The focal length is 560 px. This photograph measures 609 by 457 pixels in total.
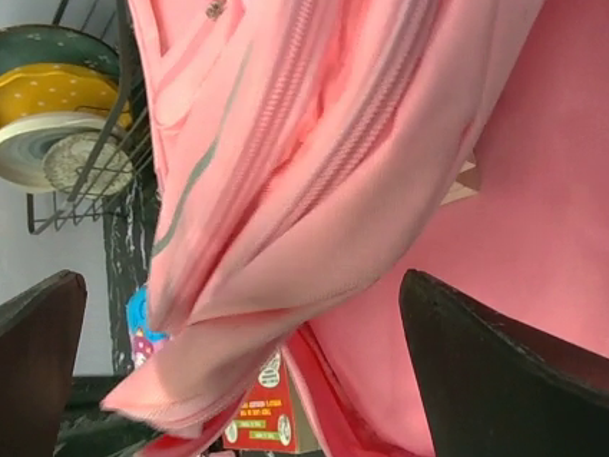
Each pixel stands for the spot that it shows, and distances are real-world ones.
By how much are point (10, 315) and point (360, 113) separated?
8.9cm

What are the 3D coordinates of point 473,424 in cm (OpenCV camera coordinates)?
(3.0, 3.6, 10.6)

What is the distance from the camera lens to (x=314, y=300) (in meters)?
0.151

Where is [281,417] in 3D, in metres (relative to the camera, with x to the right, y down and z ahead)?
(-0.019, 0.147, 0.442)

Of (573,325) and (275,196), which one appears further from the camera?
(573,325)

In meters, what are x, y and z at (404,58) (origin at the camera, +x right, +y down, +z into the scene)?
(0.024, -0.041, 0.137)

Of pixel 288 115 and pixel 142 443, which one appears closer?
pixel 288 115

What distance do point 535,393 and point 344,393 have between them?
0.897ft

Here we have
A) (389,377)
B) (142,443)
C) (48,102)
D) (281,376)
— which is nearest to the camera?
(142,443)

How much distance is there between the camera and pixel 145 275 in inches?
28.10

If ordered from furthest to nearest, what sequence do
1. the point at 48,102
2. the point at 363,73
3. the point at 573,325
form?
1. the point at 48,102
2. the point at 573,325
3. the point at 363,73

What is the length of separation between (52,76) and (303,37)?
0.589 metres

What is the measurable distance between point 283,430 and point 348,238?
1.092ft

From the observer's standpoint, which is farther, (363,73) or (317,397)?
(317,397)

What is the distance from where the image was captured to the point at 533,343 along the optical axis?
0.317ft

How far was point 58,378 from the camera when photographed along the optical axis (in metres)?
0.120

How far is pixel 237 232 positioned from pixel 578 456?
0.309 feet

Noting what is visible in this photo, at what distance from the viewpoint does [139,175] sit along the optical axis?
2.418 ft

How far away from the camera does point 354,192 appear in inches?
5.55

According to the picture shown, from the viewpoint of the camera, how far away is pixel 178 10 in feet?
1.256

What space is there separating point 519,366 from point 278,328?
0.076m

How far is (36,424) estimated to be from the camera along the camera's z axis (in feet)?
0.355

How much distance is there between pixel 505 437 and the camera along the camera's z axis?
3.72 inches
